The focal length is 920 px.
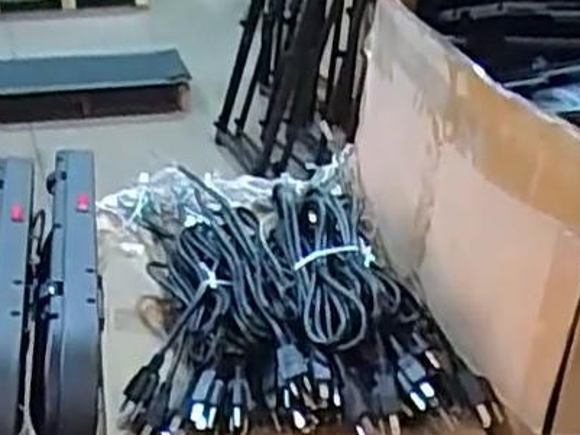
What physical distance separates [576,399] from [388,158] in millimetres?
433

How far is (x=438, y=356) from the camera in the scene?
87.6cm

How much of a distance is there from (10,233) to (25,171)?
0.108 metres

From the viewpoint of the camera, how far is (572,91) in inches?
31.93

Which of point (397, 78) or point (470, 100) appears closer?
point (470, 100)

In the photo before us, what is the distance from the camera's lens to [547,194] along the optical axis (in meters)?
0.803

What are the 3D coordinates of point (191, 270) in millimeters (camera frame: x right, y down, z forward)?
(-108, 59, 1007)

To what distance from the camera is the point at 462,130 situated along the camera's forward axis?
0.876m

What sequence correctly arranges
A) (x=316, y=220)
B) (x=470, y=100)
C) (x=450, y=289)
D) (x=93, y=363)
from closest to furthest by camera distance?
(x=93, y=363)
(x=470, y=100)
(x=450, y=289)
(x=316, y=220)

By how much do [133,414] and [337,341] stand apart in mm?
199

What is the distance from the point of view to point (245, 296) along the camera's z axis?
91.0 centimetres

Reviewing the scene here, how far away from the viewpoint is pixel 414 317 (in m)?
0.882

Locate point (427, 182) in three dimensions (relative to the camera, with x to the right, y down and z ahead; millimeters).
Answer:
(138, -35, 943)

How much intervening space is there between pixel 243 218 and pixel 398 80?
23.7 centimetres

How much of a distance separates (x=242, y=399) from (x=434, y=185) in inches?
11.78

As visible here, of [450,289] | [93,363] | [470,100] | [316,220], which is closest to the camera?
[93,363]

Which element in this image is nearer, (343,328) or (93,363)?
(93,363)

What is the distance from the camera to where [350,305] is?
0.867m

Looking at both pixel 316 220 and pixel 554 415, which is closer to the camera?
pixel 554 415

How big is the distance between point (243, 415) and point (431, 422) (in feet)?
0.571

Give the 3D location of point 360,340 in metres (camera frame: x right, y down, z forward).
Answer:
(0.063, 0.110, 0.832)

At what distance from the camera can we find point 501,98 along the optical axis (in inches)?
30.77

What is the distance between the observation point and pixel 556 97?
81.8 centimetres
